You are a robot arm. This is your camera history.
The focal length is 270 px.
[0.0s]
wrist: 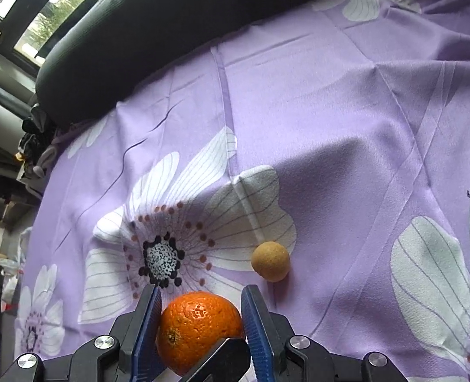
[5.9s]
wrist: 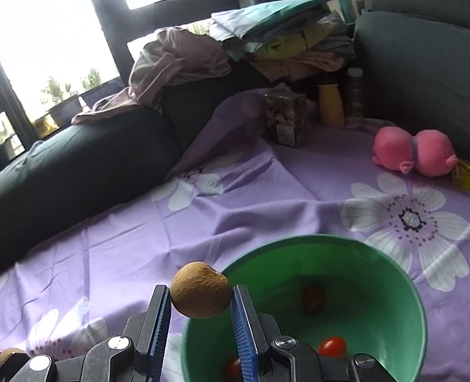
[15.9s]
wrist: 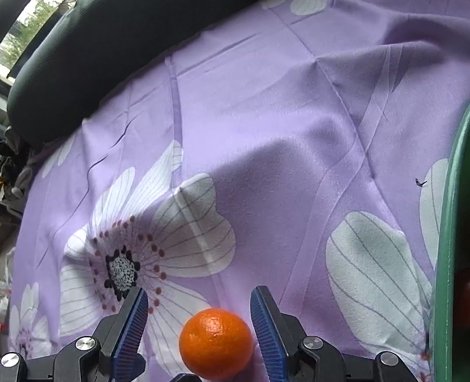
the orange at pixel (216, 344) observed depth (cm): 12.3
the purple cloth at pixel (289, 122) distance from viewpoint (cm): 20.6
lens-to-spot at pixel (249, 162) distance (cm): 18.3
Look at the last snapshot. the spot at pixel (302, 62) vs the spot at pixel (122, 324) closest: spot at pixel (122, 324)
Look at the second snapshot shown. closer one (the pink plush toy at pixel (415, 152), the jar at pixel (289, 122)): pink plush toy
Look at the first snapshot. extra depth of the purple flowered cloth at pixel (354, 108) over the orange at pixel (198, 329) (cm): 11.0
